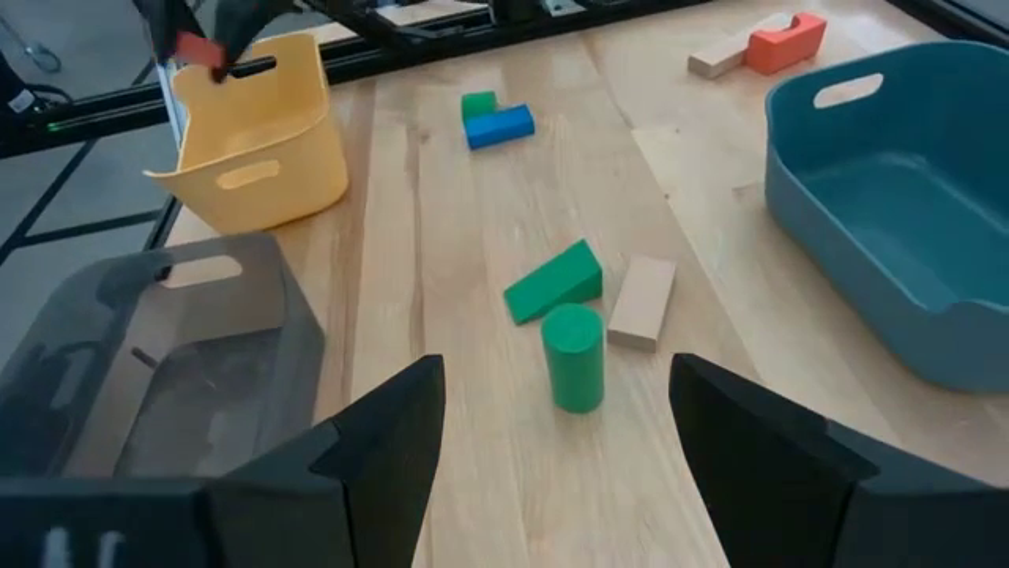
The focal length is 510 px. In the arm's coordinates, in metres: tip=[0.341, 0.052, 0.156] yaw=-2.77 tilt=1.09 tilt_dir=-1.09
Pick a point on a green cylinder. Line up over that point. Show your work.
Green cylinder: at (573, 324)
Spot straight below the gripper: (604, 561)
Gap right in the image: about 0.000 m
Gap up in the image: about 0.090 m
Image right, in the arm's axes = (cos(yaw), sin(yaw)) = (cos(-2.77), sin(-2.77)) = (-0.932, -0.363)
Image up, in the arm's axes = (-sin(yaw), cos(yaw)) = (0.363, -0.932)
Move = gap right * image right + gap up * image up = 0.000 * (-0.932, -0.363) + 0.090 * (0.363, -0.932) = (0.033, -0.084) m
New position = tip + move = (0.341, 0.052) + (0.033, -0.084) = (0.374, -0.032) m
Distance to move = sqrt(0.033^2 + (-0.084)^2) = 0.090 m
Already lined up (within 0.02 m)? 0.090 >= 0.02, so no
